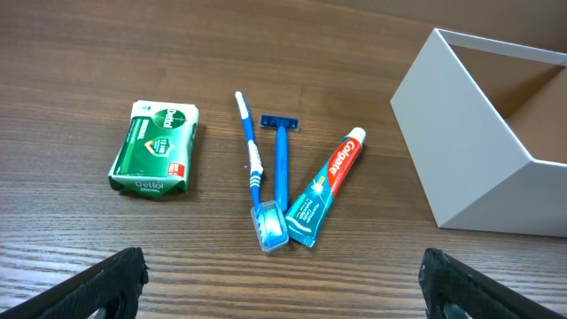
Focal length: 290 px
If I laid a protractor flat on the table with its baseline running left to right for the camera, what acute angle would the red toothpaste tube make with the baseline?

62°

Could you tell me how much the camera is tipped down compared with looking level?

50°

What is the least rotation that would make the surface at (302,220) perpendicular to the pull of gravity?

6°

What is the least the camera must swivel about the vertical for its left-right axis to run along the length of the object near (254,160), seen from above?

77°

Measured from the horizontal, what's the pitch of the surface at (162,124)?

1°

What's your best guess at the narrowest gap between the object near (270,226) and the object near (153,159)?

4 cm

